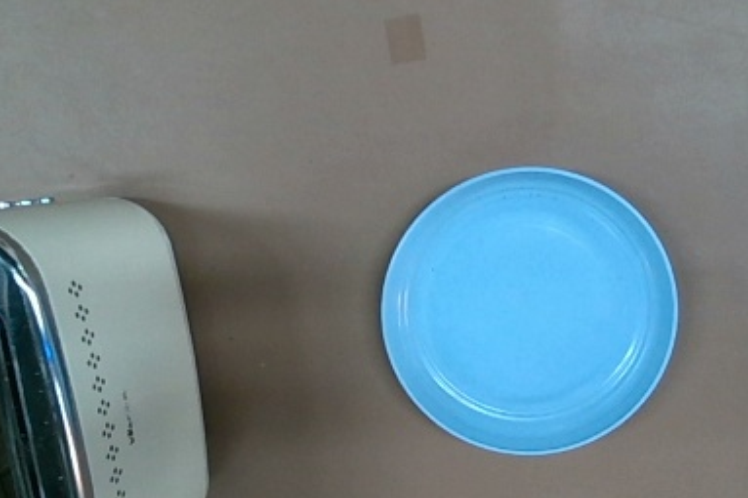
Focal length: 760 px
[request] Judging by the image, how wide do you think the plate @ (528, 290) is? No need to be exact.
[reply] roughly 8 in
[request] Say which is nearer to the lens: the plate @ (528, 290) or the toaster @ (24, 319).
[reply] the toaster
